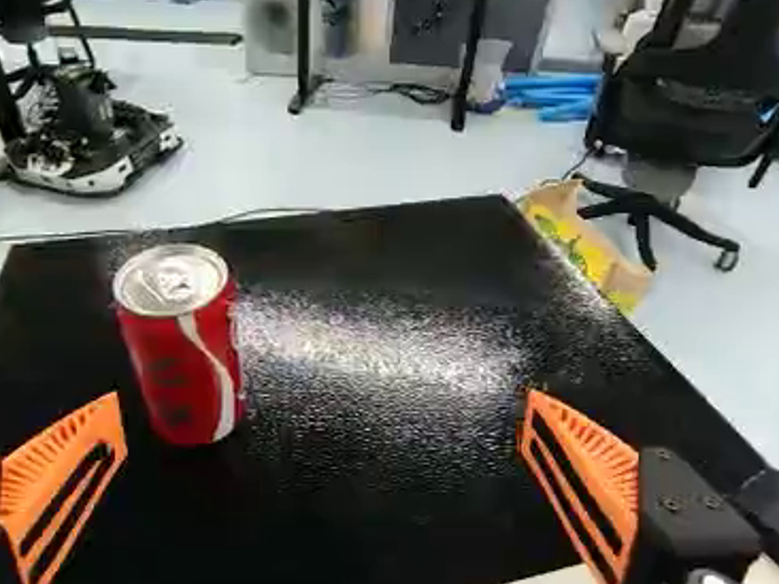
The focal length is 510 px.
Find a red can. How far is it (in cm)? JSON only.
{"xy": [177, 288], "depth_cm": 25.2}
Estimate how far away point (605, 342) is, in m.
0.362
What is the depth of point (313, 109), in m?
2.759
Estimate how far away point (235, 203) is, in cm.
202.5
